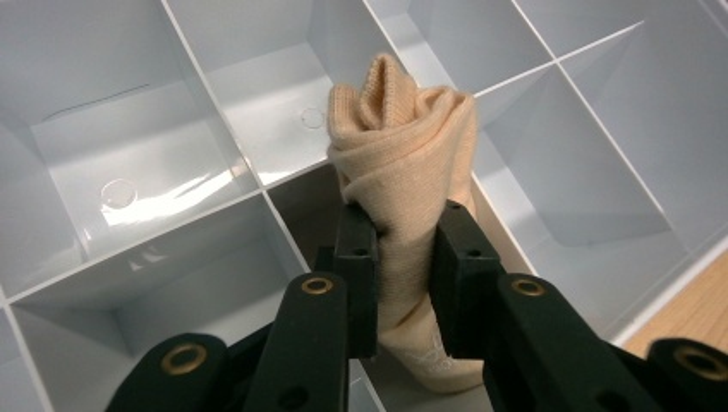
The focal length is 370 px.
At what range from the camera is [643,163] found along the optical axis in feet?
0.602

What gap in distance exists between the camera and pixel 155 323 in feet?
0.441

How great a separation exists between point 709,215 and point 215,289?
18.1 cm

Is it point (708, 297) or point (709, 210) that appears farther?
point (708, 297)

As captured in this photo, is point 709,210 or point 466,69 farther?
point 466,69

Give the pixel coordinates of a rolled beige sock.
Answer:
(412, 162)

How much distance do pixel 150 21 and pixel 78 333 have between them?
0.339 ft

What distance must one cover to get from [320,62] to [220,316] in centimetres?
12.4

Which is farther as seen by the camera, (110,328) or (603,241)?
(603,241)

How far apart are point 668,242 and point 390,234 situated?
0.105 m

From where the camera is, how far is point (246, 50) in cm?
16.8

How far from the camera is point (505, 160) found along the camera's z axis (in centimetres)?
19.0

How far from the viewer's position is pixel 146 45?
0.451ft

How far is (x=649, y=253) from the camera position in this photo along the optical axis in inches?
4.98

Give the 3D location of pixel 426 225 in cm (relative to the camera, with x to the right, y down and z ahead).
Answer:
(1.5, 0.5, 8.8)

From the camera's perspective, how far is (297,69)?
0.179m

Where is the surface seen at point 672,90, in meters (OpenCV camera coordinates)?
(0.138, -0.052, 0.166)

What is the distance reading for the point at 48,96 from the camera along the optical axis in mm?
136
